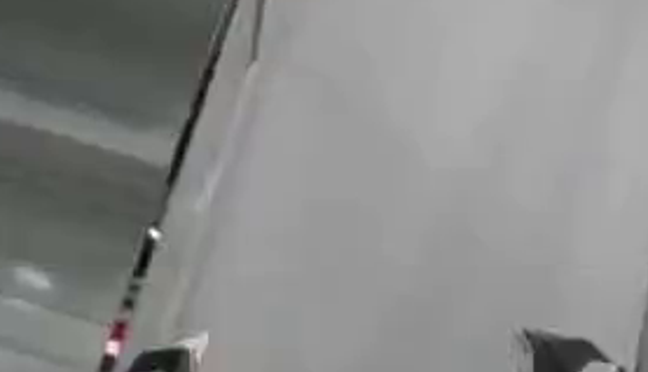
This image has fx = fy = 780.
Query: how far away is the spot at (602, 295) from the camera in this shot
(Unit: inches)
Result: 69.7 in.
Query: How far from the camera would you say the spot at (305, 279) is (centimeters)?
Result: 166.4 cm.
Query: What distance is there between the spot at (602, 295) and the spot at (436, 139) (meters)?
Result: 0.529 m.
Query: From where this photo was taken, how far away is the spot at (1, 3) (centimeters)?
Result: 157.0 cm.
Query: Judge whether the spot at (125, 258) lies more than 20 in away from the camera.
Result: Yes.
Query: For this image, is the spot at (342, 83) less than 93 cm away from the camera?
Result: No.
